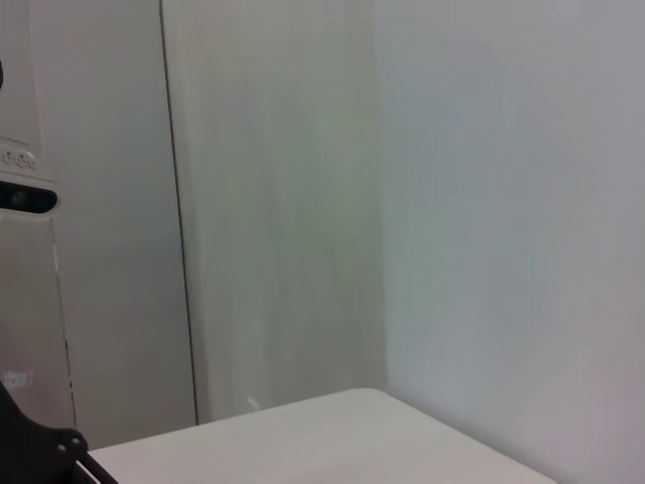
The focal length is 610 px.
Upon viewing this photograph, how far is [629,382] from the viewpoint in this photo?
0.450m

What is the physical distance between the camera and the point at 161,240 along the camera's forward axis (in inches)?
59.80

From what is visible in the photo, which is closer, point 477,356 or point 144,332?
point 477,356

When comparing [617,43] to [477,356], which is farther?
[477,356]

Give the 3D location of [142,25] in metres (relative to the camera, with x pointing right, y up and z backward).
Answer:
(-0.440, 0.515, -1.452)

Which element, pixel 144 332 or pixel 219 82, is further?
pixel 144 332

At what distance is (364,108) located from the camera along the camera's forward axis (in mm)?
787

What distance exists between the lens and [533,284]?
0.520m

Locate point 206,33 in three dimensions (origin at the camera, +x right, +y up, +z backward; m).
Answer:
(-0.250, 0.427, -1.247)

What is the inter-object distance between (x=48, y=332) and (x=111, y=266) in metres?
0.203

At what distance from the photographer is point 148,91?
147.0cm

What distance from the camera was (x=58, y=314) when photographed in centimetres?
144.3

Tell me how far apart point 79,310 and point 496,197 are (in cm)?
119.7

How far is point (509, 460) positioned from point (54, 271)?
118.2 cm

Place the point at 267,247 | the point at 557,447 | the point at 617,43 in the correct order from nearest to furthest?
the point at 617,43 < the point at 557,447 < the point at 267,247

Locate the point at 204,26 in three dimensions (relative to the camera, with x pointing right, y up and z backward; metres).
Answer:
(-0.256, 0.443, -1.253)

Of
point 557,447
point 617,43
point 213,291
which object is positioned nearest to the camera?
point 617,43

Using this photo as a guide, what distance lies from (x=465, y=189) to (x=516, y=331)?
0.140m

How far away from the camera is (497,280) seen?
55.7 centimetres

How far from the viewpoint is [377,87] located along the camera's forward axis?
743 mm

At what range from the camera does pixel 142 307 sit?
152.0cm

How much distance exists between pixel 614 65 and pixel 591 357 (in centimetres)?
21.8

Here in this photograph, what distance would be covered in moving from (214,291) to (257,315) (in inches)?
9.85
